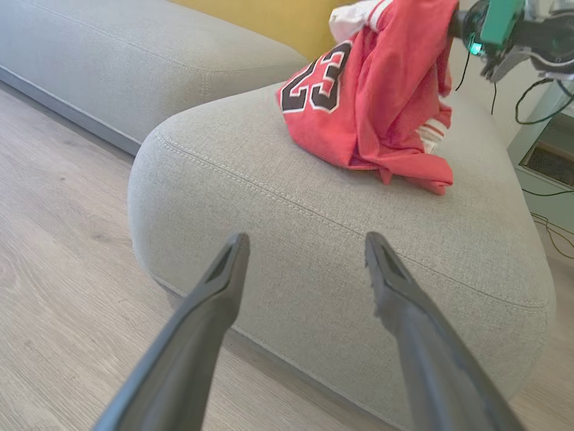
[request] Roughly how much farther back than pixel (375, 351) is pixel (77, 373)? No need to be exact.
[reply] Around 6 in
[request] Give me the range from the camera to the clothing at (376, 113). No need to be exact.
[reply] Around 11 in
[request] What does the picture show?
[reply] A gripper's two dark fingers are in front of a grey upholstered seat, where a red garment with the number 23 is being held by another robotic gripper.
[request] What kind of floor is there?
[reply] The floor is light, greyish wood-look planking.
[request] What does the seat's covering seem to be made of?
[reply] It seems to be made of woven fabric.
